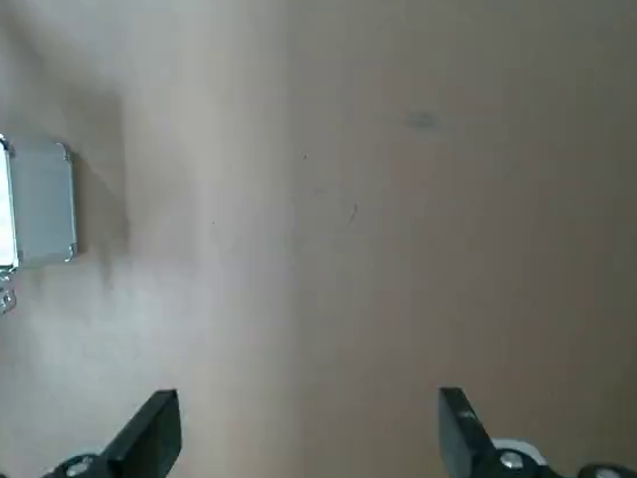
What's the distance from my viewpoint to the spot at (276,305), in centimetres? about 62.8 cm
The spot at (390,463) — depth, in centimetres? about 63.7 cm
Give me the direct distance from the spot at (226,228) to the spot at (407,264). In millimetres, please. about 254 mm
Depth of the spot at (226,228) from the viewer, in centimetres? about 62.3 cm
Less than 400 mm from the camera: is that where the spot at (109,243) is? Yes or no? no
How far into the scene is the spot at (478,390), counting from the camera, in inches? about 24.1 in
